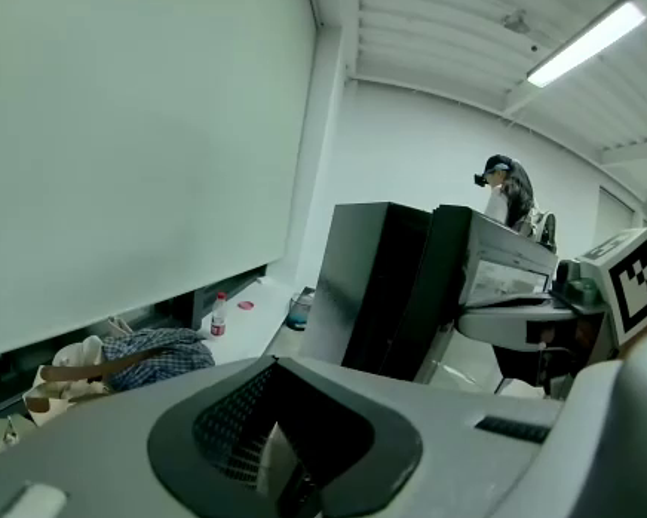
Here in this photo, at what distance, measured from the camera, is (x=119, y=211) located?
397mm

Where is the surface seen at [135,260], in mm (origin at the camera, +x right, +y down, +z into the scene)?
(-512, 10, 484)

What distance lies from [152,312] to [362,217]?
95.2 centimetres

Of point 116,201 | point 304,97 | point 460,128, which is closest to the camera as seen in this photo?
point 116,201

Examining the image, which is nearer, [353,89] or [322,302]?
[322,302]

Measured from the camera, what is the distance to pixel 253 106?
0.824 meters

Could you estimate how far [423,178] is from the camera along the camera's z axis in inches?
98.63

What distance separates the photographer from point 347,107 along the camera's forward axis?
239.7 cm

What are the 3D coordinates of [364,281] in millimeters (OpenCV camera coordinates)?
(63, 34, 351)

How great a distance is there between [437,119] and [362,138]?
0.947 m

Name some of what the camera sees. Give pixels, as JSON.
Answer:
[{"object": "fridge", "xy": [392, 288]}]

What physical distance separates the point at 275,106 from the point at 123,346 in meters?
1.229

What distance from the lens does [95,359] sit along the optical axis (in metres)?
0.308

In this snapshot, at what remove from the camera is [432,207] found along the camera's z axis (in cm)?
255.6

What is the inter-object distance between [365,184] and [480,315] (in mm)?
2584

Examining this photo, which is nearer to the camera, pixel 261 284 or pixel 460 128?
pixel 261 284

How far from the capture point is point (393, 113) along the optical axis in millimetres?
2384

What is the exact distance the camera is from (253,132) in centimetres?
89.0
